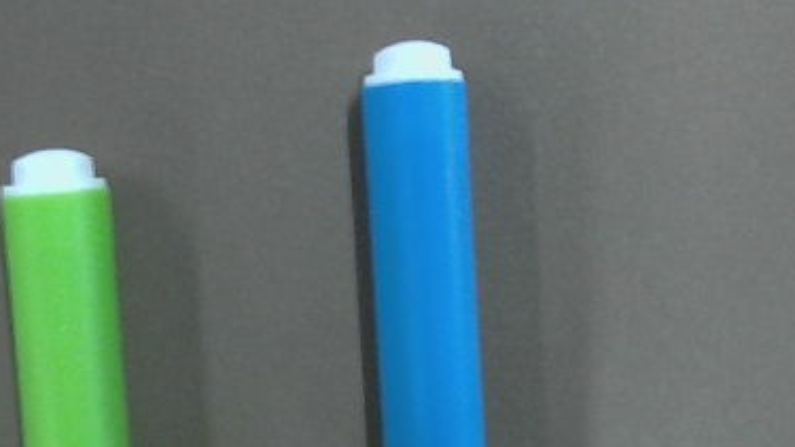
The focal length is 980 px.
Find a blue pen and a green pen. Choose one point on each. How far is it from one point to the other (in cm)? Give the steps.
Blue pen: pixel (412, 90), depth ≈ 14.4 cm
Green pen: pixel (54, 202), depth ≈ 14.7 cm
Difference in the image plane ≈ 5.6 cm
Depth difference = 14.7 − 14.4 = 0.3 cm
Total distance = √(difference in the image plane² + depth difference²) = √(5.6² + 0.3²) = 5.6 cm
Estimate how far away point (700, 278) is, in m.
0.163
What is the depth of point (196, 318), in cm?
16.0
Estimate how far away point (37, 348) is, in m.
0.148
